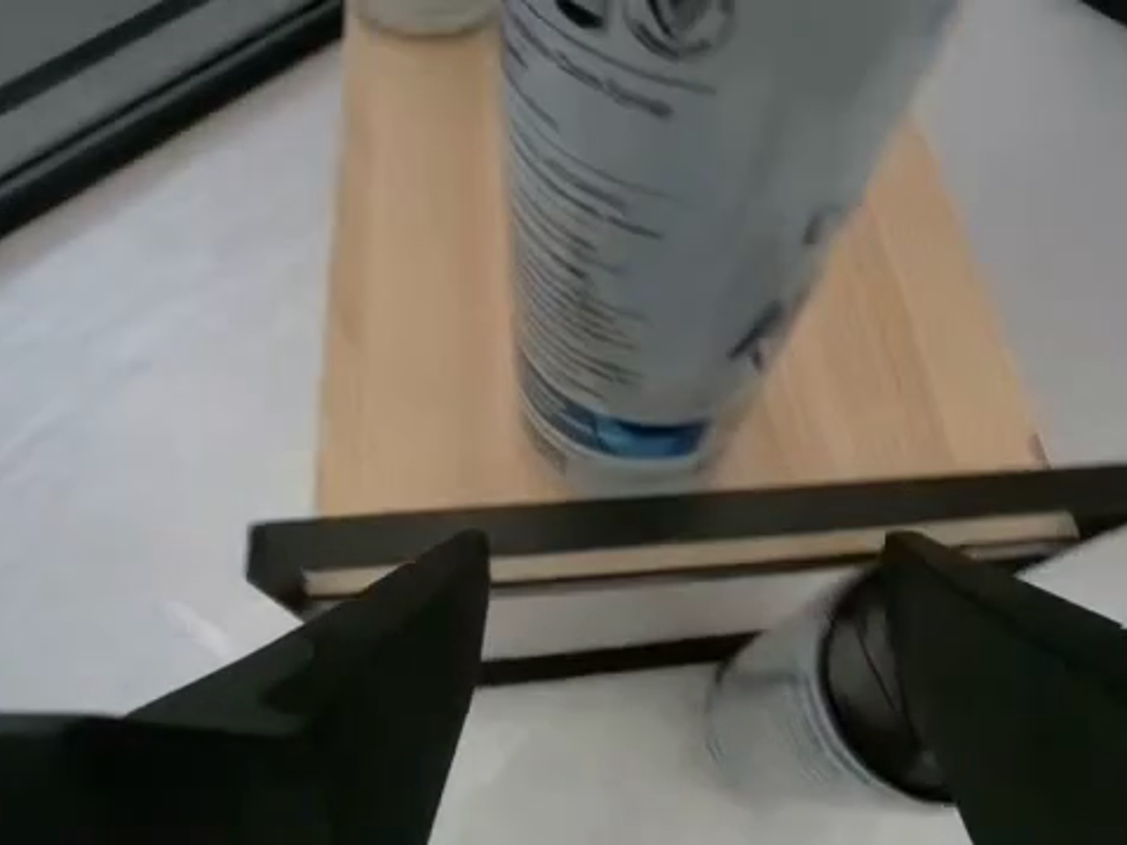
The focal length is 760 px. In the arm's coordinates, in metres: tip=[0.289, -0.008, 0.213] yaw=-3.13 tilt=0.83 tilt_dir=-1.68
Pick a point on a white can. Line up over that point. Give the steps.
White can: at (705, 109)
Spot straight below the gripper: (566, 726)
Offset right in the image ≈ -0.006 m, ignoring height (the point only appears right of the landing spot because of the viewpoint)
Offset up in the image ≈ 0.035 m
Image right, in the arm's axes = (cos(yaw), sin(yaw)) = (cos(-3.13), sin(-3.13)) = (-1.000, -0.012)
Image up, in the arm's axes = (-sin(yaw), cos(yaw)) = (0.012, -1.000)
Move = offset right × image right + offset up × image up = -0.006 × (-1.000, -0.012) + 0.035 × (0.012, -1.000) = (0.006, -0.035) m
Goal = tip + move = (0.289, -0.008) + (0.006, -0.035) = (0.295, -0.043) m
Length of the move = √(0.006² + (-0.035)²) = 0.036 m
Lined up before the move (within 0.02 m)? 0.036 ≥ 0.02, so no
